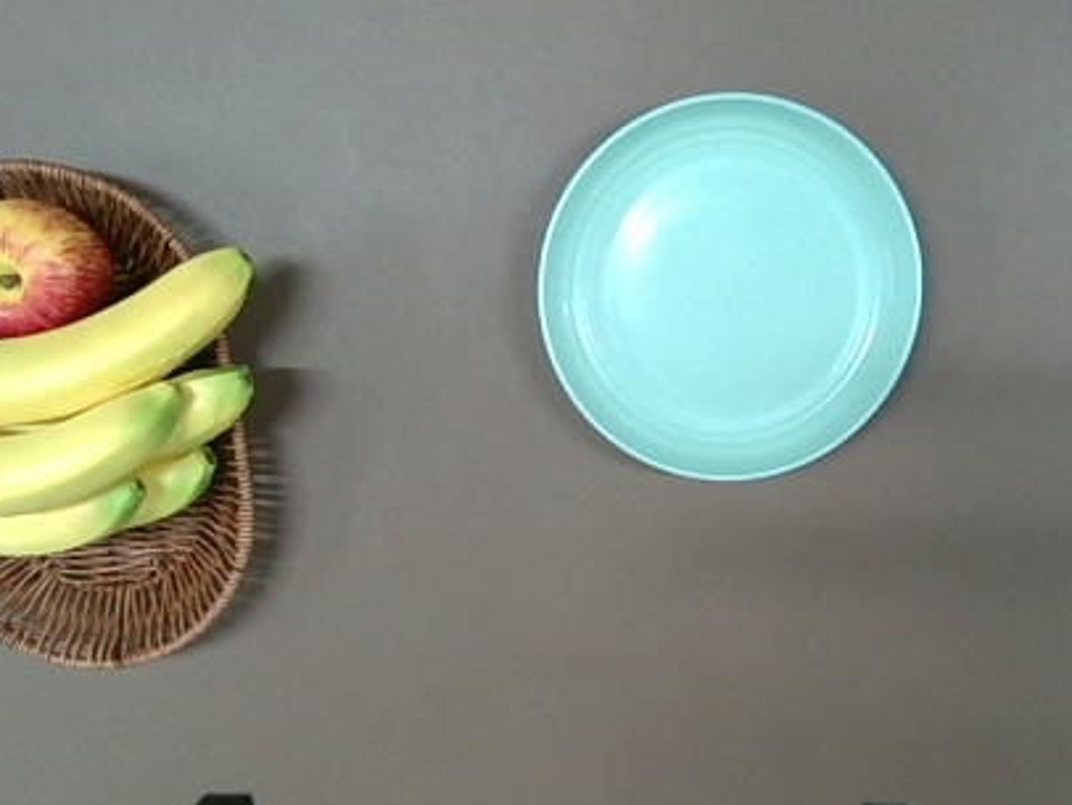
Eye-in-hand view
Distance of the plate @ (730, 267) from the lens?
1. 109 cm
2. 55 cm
2
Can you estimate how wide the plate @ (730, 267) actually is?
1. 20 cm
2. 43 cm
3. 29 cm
1
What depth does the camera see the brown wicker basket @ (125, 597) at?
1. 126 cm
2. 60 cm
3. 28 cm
2
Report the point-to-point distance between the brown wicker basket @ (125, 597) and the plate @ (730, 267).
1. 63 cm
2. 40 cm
2
